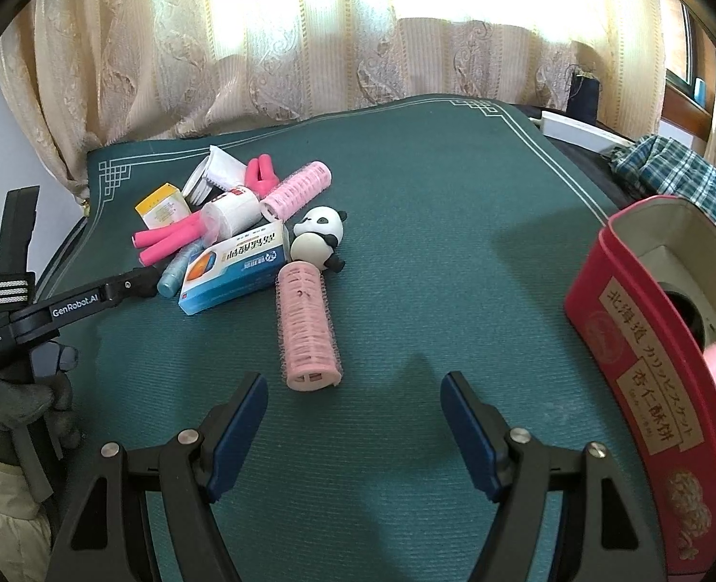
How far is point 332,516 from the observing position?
99 mm

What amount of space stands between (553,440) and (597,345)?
56 mm

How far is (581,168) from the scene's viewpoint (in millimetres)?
243

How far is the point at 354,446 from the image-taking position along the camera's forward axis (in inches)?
4.70

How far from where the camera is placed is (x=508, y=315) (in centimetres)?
14.9

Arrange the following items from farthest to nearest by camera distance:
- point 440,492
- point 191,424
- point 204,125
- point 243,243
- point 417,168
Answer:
point 204,125
point 417,168
point 243,243
point 191,424
point 440,492

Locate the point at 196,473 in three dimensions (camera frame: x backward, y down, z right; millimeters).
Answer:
(-58, 48, -43)

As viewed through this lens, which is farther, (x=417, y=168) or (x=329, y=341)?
(x=417, y=168)

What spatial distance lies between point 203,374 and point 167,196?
0.17 m

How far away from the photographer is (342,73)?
1.208 feet

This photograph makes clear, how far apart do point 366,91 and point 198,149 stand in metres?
0.31

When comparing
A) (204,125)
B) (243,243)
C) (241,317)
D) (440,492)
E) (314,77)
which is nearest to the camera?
(440,492)

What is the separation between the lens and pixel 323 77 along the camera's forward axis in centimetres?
37.3

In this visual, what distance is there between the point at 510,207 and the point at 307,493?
0.24 m

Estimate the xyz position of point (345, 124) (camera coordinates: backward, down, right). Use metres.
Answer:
(-0.380, -0.243, -0.017)

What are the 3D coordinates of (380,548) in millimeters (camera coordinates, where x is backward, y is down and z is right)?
(-87, 106, 10)

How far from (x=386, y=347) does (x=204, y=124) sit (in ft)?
1.61

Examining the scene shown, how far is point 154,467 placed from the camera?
57mm

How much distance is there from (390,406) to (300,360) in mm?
47

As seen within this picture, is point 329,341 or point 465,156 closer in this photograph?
point 329,341

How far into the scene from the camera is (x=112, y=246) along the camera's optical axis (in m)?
0.31

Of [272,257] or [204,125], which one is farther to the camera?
[204,125]

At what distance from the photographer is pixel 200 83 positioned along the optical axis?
1.118ft
